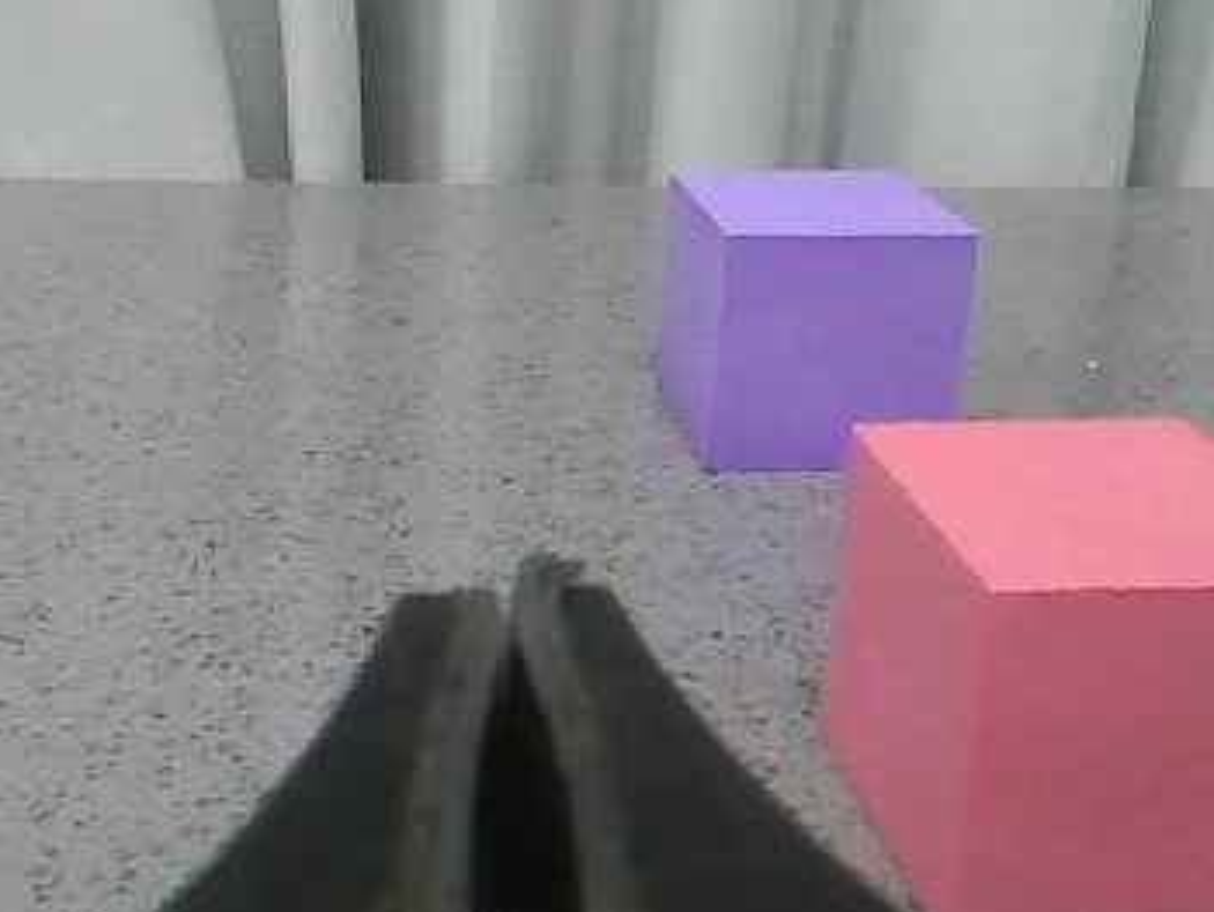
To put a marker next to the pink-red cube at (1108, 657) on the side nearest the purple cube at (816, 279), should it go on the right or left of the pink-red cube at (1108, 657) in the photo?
Left

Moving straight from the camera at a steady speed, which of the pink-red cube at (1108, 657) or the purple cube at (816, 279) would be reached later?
The purple cube

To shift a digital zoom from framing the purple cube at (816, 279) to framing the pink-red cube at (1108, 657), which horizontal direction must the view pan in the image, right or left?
Right

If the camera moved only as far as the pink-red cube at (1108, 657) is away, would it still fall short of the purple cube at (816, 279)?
Yes

